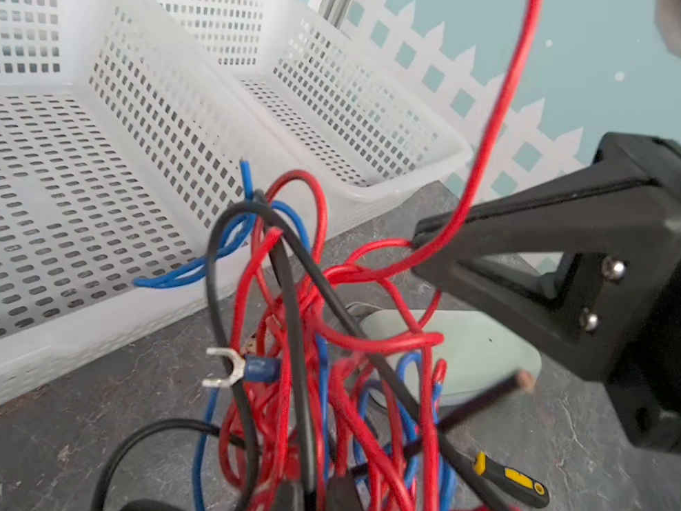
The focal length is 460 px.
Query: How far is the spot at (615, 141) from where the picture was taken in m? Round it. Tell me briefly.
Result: Approximately 0.19 m.
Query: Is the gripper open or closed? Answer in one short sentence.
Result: It can't be told for sure, as only one of its jaws is clearly in view.
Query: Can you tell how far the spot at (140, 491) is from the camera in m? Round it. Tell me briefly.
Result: That's 0.25 m.
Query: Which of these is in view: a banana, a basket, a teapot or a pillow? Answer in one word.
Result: Basket
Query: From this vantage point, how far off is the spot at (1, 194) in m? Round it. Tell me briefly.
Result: 0.32 m or so.
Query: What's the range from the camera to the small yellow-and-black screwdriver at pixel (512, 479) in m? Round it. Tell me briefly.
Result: Around 0.37 m.
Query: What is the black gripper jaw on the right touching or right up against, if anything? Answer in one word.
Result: Wire
